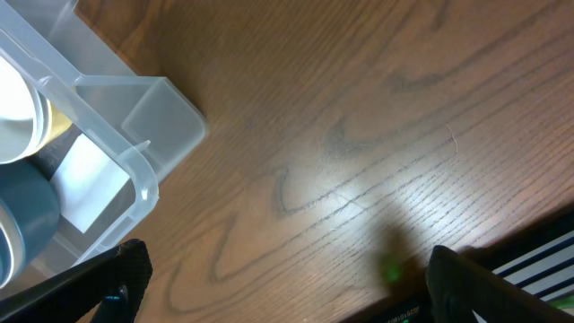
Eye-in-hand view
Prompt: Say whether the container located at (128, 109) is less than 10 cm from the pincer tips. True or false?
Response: False.

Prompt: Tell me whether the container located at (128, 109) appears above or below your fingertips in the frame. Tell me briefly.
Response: In the frame, the container located at (128, 109) is above the fingertips.

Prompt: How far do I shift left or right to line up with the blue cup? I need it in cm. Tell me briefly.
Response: It's 26.5 cm left.

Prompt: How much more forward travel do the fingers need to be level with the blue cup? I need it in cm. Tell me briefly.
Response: I'd say 18.1 cm.

